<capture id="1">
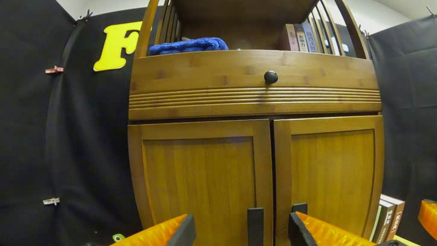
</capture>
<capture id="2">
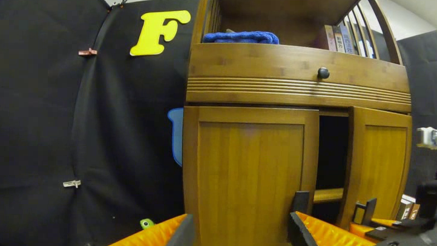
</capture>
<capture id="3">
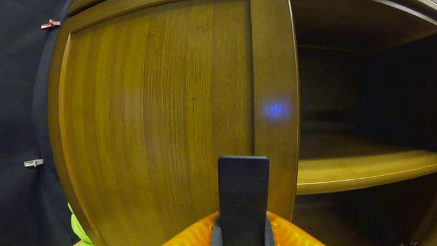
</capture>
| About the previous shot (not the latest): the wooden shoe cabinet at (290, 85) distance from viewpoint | 0.369 m |
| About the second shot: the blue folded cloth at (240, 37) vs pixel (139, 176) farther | pixel (139, 176) |
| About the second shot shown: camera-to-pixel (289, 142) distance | 0.369 m |
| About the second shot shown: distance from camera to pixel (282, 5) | 0.652 m |
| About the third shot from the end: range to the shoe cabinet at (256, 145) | 0.351 m |
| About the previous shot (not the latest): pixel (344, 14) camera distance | 0.600 m |
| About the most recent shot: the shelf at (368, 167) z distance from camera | 0.160 m |
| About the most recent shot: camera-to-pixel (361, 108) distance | 0.416 m |
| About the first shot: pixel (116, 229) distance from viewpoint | 0.753 m |
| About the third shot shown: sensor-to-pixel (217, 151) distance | 0.149 m |
